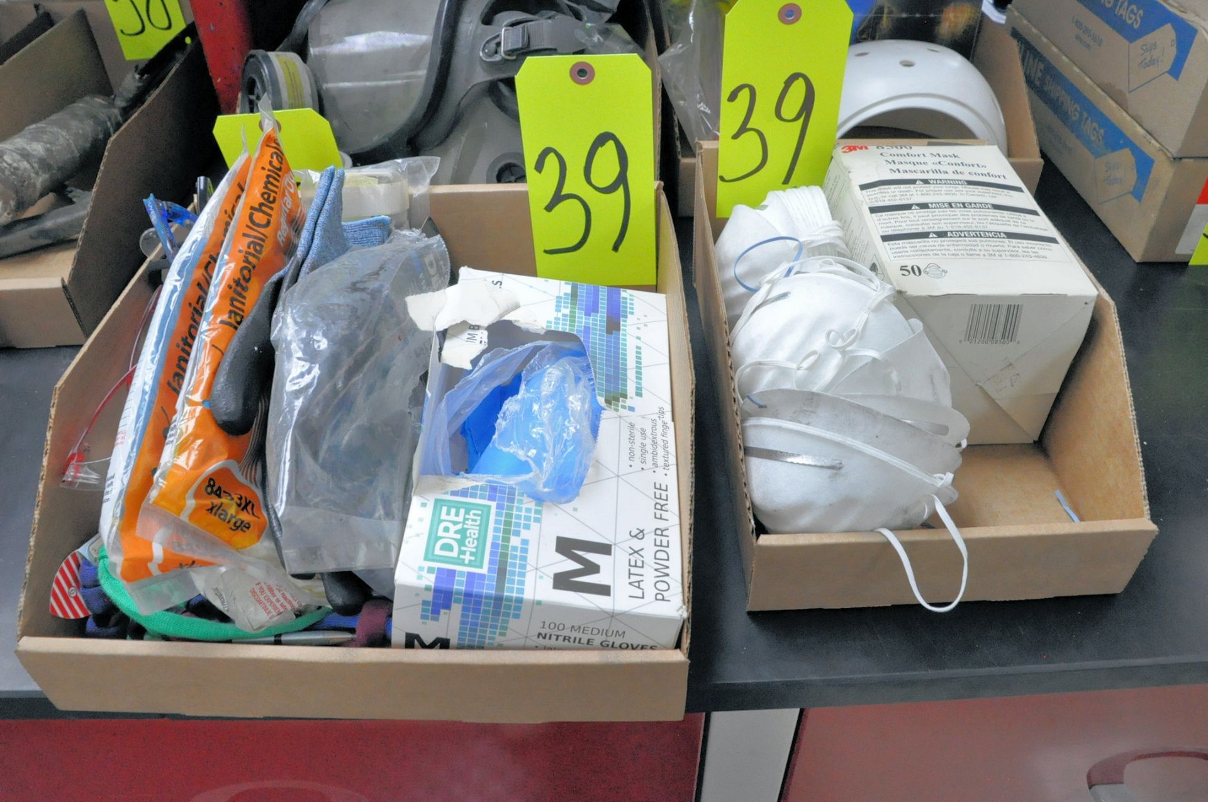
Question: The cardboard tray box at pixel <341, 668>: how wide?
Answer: roughly 324 mm

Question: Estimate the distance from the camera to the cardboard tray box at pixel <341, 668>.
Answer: Its depth is about 485 mm.

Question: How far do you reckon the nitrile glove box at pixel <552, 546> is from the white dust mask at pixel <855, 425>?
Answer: 163 mm

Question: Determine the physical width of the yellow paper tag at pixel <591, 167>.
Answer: My estimate is 81 mm.

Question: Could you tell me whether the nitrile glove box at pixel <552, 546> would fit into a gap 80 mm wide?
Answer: No

